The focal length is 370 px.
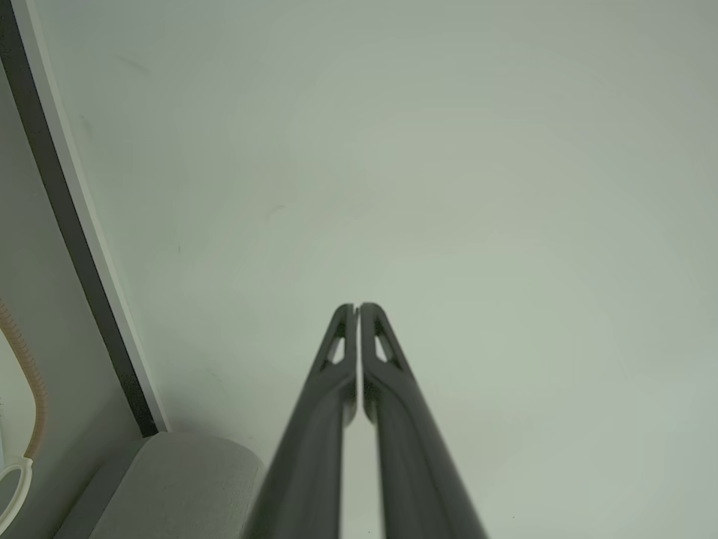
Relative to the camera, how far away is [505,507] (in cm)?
97.0

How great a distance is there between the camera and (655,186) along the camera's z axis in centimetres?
53.1

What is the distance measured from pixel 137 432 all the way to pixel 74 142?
0.637m

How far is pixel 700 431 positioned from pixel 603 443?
7.83 inches

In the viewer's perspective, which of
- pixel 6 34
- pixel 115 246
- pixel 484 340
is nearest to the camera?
pixel 6 34

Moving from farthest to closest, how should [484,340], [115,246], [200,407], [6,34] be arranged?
[200,407]
[484,340]
[115,246]
[6,34]

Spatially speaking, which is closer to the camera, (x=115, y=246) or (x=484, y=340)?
(x=115, y=246)

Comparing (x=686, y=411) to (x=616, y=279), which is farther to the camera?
(x=686, y=411)

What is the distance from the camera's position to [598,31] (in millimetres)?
435

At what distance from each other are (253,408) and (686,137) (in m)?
0.889

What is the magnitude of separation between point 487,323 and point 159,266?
0.582 metres

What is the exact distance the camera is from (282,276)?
0.624 m

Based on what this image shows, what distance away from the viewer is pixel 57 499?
1.903 feet

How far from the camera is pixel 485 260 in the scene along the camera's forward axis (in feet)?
1.969

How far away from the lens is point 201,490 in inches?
23.04

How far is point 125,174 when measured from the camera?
0.536m

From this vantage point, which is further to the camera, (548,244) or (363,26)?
(548,244)

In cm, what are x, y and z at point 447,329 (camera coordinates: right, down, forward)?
(15.6, 10.9, 67.4)

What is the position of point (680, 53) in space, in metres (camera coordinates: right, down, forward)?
(0.401, -0.269, 0.443)

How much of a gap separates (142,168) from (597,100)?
64.2 cm

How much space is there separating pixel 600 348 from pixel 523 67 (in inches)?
20.23

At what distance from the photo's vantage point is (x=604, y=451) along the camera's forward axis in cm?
83.5

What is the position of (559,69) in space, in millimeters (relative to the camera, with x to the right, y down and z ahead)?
(252, -251, 457)
